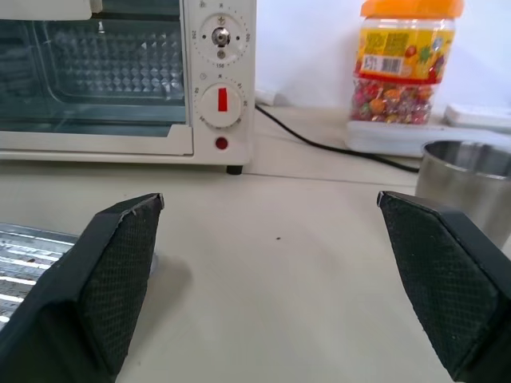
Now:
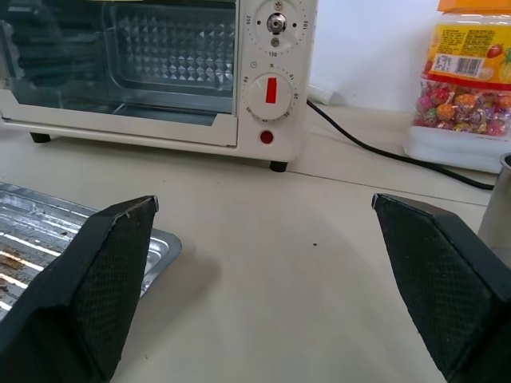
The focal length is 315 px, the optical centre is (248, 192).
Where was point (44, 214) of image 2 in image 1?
[4, 243]
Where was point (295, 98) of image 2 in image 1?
[245, 105]
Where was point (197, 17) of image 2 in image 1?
[137, 28]
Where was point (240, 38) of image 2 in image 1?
[188, 52]
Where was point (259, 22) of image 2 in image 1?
[204, 36]
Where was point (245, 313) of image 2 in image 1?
[225, 309]
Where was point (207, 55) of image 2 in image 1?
[151, 66]
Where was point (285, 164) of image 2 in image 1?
[240, 167]
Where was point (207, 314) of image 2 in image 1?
[190, 315]
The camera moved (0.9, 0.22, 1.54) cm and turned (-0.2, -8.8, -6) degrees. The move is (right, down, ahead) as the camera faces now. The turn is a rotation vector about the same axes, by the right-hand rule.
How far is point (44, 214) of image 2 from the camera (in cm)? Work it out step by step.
Match in image 1: (4, 243)
Lens distortion: small
Corrected for the turn = (4, 243) rotated by (0.2, 8.8, 6) degrees = (70, 216)
Disparity in x = 70 - 44 = 26 px
Pixels from centre = 70 - 248 = -178 px
Depth = (focal length * move right - pixels from centre * move ahead) / disparity = (315 * 0.9 - (-178) * 1.54) / 26 = (283.5 - (-274.12)) / 26 = 557.62 / 26 = 21.4 cm
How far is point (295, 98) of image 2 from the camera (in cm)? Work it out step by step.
Match in image 1: (245, 105)
Lens distortion: small
Corrected for the turn = (245, 105) rotated by (0.2, 8.8, 6) degrees = (303, 105)
Disparity in x = 303 - 295 = 8 px, too small to triangulate
Depth: about 27.2 cm
